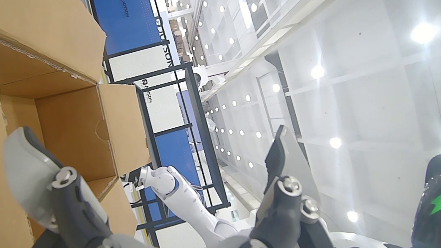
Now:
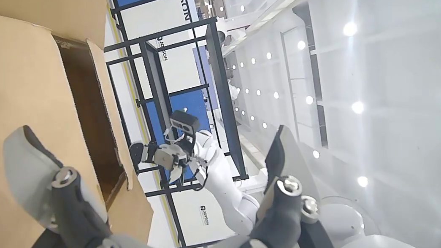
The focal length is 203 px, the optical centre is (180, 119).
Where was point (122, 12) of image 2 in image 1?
[110, 59]
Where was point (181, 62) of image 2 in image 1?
[166, 104]
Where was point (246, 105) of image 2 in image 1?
[231, 145]
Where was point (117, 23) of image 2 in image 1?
[105, 69]
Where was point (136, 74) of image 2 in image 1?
hidden
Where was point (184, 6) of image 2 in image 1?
[167, 56]
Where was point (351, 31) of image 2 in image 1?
[319, 74]
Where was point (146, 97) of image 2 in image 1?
hidden
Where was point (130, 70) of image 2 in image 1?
hidden
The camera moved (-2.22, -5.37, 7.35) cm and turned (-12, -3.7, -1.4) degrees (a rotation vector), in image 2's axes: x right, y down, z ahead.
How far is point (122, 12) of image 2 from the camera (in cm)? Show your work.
Same point in image 1: (110, 59)
Lens distortion: small
With the camera's turn undone = (110, 59) rotated by (12, 3.7, 1.4) degrees = (121, 9)
Parallax in y = 9 - 12 = -3 px, too small to triangulate
Estimated depth ≈ 291.7 cm
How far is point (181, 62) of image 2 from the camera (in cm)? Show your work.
Same point in image 1: (166, 104)
Lens distortion: small
With the camera's turn undone = (166, 104) rotated by (12, 3.7, 1.4) degrees = (180, 60)
Parallax in y = 60 - 62 = -2 px, too small to triangulate
Estimated depth ≈ 304.0 cm
